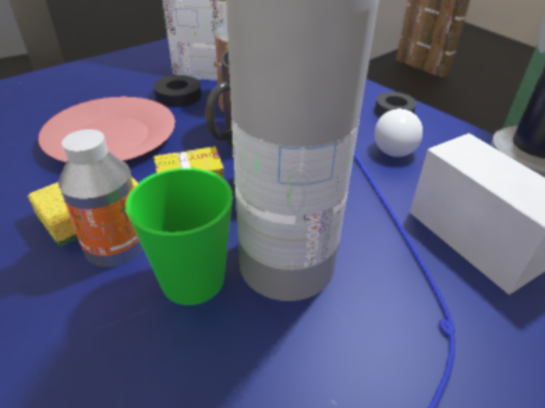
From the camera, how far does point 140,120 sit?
570 millimetres

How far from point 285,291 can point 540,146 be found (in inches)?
13.06

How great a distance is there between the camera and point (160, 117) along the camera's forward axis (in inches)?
22.09

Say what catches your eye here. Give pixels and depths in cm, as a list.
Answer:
- bottle (98, 199): 33.9 cm
- plate (117, 123): 56.5 cm
- cup (177, 210): 36.4 cm

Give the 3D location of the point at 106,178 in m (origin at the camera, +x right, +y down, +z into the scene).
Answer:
(-0.130, -0.020, 0.339)

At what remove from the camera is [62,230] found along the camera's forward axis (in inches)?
15.56

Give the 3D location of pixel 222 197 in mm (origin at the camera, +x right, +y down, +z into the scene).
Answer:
(-40, -6, 340)

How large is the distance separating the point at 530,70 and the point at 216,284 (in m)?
1.59

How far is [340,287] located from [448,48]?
102.74 inches

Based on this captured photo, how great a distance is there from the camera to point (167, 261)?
1.025 feet

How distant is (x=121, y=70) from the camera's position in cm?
69.7

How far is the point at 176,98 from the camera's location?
23.56 inches

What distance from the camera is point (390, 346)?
0.33 meters

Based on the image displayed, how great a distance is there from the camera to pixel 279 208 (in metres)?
0.29
